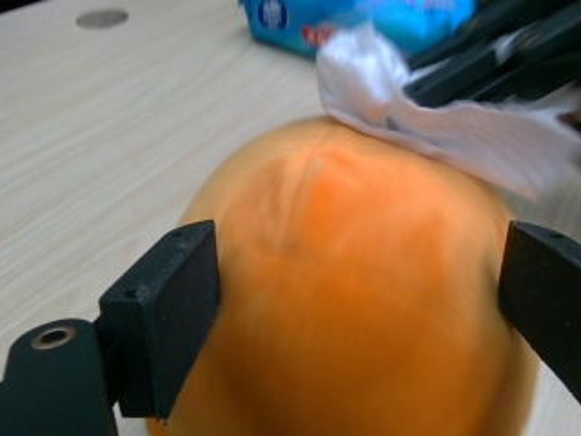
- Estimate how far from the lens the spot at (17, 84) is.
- 33.2 cm
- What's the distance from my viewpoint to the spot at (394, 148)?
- 12.4 cm
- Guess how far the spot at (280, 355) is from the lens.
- 8.9 cm
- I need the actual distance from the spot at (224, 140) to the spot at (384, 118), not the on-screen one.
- 17.4 cm
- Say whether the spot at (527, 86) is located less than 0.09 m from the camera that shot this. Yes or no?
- No
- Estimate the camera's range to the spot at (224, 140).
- 27.9 cm
